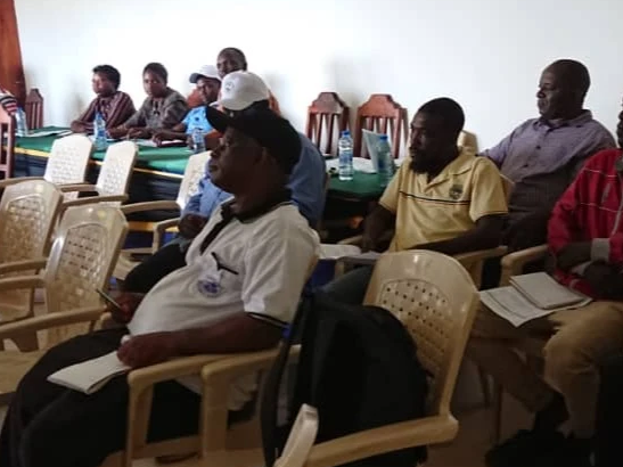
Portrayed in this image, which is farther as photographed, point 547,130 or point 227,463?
point 547,130

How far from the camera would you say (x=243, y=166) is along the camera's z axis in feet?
6.25

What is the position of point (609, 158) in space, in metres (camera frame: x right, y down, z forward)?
(0.93, -0.23, 2.49)

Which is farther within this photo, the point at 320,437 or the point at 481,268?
the point at 481,268

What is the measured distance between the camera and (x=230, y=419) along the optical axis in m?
1.83

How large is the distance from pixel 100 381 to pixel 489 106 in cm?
281

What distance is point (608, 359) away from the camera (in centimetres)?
201

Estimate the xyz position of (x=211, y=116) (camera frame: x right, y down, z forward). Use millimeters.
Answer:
(-240, -281, 1975)

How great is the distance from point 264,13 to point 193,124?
896mm

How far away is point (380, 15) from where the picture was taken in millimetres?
4474

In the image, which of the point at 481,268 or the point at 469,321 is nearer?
the point at 469,321

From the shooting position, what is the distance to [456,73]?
4144 mm

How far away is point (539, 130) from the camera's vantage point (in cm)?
319

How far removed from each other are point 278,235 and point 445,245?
3.22 ft

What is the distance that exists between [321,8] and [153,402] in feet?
11.3

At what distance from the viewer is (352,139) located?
4.61 metres

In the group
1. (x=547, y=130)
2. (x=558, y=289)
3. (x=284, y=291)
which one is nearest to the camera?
(x=284, y=291)

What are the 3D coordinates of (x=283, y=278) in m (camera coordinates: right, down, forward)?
(-0.06, 0.10, 1.78)

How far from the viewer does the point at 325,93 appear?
4.76m

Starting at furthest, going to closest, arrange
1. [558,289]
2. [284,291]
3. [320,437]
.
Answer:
[558,289] > [284,291] > [320,437]

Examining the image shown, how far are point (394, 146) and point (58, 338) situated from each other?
249cm

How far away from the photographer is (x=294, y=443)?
0.94 metres

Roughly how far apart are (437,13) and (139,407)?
3.04m
